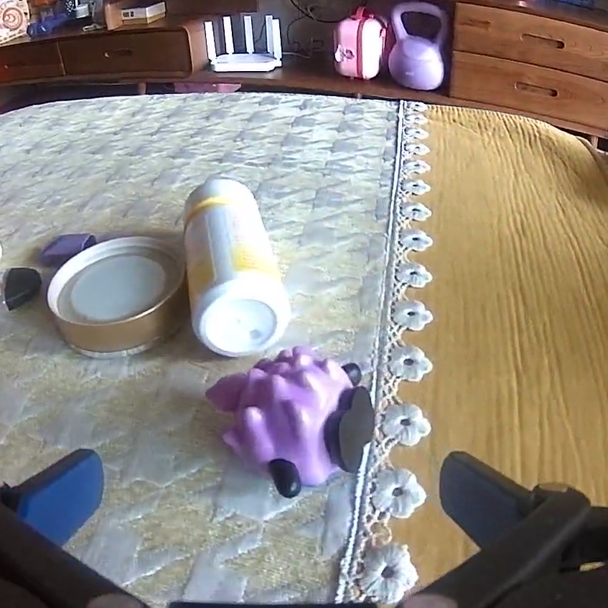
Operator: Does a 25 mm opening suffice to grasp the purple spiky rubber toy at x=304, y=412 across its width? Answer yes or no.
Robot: no
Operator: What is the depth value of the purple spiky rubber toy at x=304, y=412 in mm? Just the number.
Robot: 181
